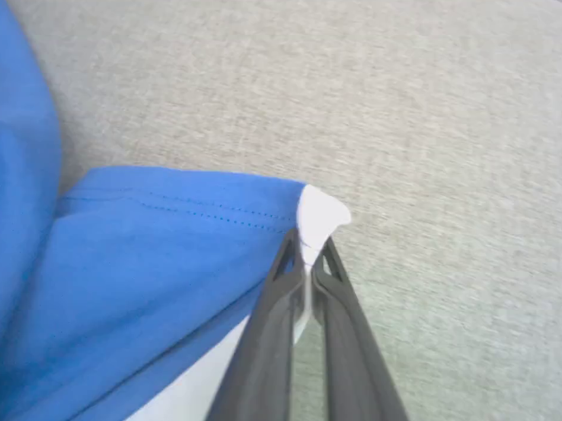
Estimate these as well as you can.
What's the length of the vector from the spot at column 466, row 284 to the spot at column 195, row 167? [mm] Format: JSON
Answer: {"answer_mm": 127}
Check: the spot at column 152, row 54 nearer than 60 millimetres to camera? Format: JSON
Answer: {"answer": false}
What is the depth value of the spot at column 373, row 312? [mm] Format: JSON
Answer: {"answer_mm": 118}
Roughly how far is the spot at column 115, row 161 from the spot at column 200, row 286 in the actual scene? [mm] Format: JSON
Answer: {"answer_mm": 68}
